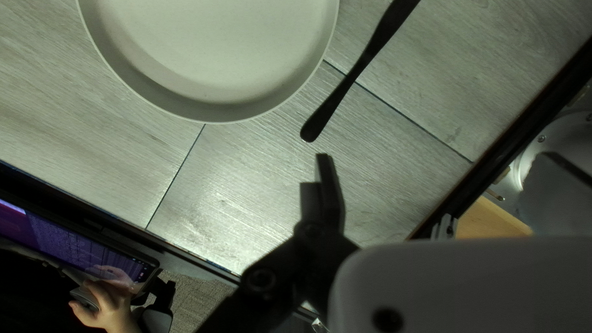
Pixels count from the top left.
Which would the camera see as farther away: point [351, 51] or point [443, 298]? Point [351, 51].
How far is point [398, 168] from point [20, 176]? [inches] 18.7in.
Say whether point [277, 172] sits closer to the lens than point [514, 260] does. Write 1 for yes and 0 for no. 0
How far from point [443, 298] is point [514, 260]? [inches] 0.9in.
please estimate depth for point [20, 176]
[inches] 16.4in.
